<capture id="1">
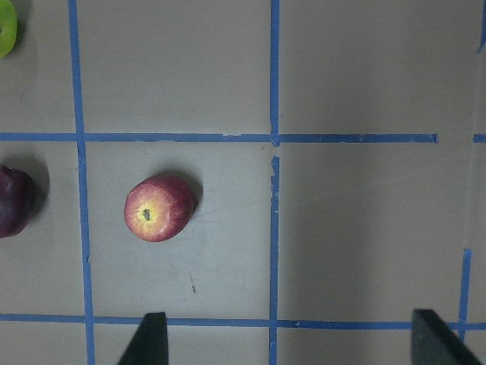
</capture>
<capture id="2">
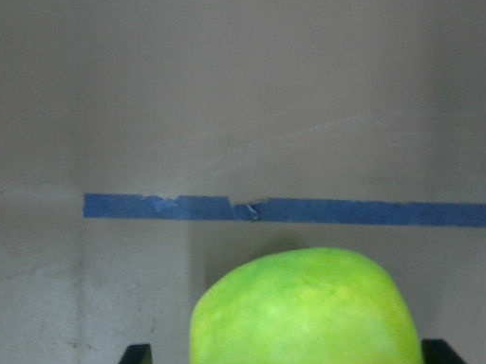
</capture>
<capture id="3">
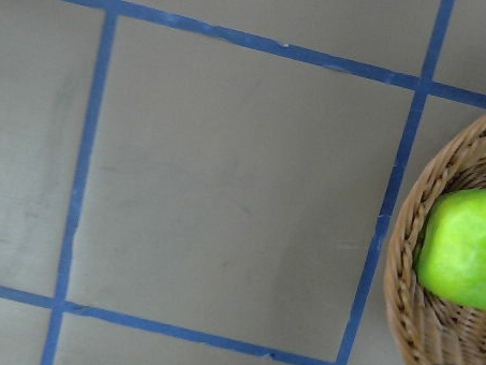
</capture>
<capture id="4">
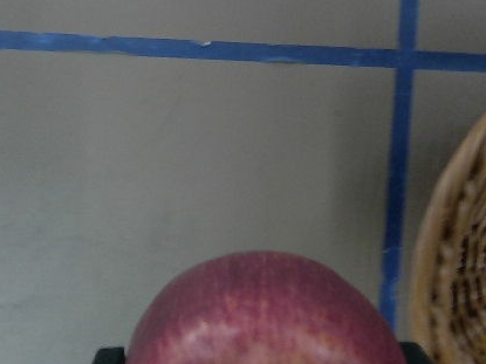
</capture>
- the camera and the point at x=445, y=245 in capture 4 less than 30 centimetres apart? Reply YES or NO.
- YES
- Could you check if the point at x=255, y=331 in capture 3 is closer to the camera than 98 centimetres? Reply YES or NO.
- YES
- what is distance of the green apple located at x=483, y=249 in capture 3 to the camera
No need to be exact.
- 32 centimetres
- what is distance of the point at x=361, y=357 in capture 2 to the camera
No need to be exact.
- 13 centimetres
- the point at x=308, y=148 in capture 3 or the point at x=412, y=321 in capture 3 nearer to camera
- The point at x=412, y=321 in capture 3
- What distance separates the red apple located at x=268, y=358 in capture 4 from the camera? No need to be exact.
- 13 centimetres
